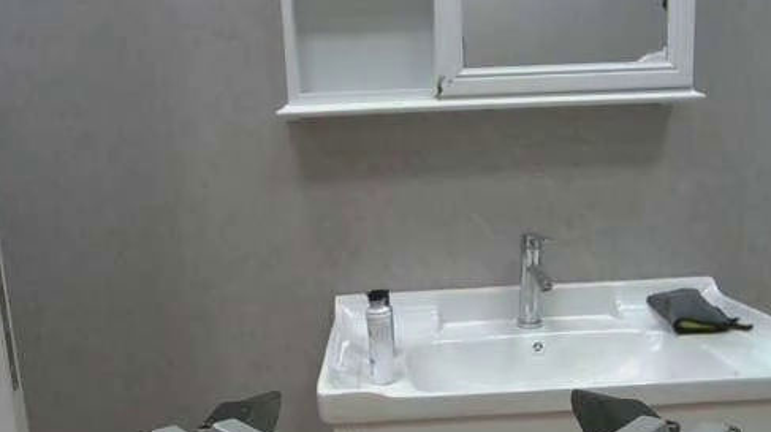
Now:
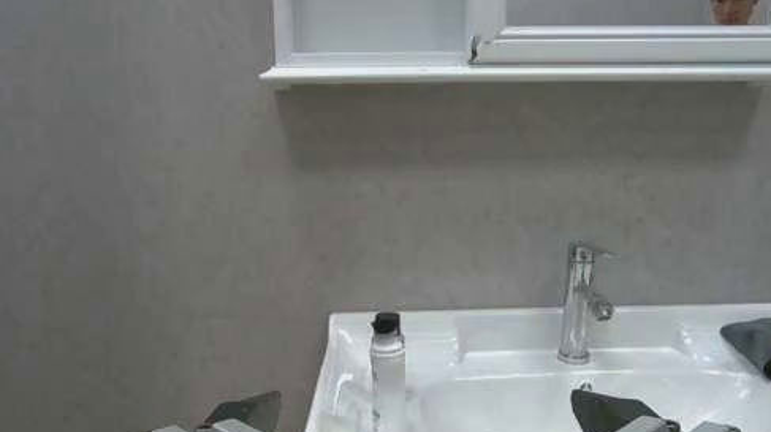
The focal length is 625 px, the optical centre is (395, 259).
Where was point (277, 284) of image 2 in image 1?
[293, 273]
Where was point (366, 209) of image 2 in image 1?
[361, 212]
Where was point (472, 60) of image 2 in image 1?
[438, 95]
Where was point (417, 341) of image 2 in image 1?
[403, 312]
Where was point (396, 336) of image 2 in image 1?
[386, 303]
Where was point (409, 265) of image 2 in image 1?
[397, 255]
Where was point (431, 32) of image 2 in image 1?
[408, 71]
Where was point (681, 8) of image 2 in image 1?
[601, 48]
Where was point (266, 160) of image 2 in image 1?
[281, 175]
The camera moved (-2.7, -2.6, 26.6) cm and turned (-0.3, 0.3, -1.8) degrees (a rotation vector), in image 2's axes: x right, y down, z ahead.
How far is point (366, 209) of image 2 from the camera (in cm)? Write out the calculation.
In image 1: (361, 212)
Lens distortion: small
Without the rotation = (361, 212) rotated by (0.3, -0.3, 1.8) degrees = (359, 208)
Disparity in x = 359 − 366 = -7 px, too small to triangulate
Estimated depth ≈ 101.7 cm
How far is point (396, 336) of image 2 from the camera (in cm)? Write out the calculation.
In image 1: (386, 303)
Lens distortion: small
Without the rotation = (386, 303) rotated by (0.3, -0.3, 1.8) degrees = (381, 299)
Disparity in y = 299 − 336 = -37 px
Pixels from centre = 299 − 259 = 40 px
Depth = (focal length × move down − pixels from centre × move ahead) ÷ disparity = (625 × (-2.6) − 40 × 26.6) ÷ (-37) = (-1625 − 1064) ÷ (-37) = -2689 ÷ (-37) = 72.7 cm
